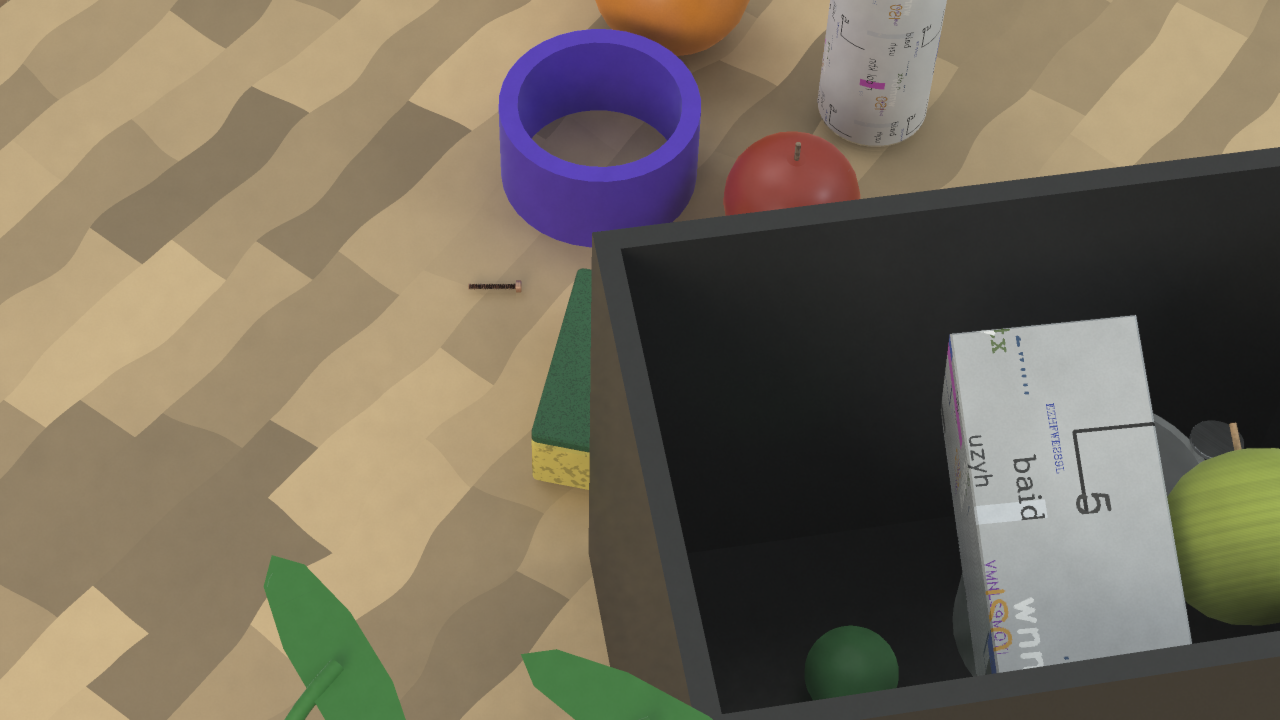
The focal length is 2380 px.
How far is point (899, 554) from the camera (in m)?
1.016
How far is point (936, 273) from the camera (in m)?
0.878
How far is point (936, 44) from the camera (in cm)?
110.7
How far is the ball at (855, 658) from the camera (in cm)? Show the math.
Real size ≈ 3.5 cm
Endpoints: (805, 666), (893, 653)
Size in pixels = sqrt((893 - 805)^2 + (666 - 653)^2) = 89 px
Distance from the camera = focal length * real size / size in pixels = 2380 * 3.5 / 89 = 93.6 cm
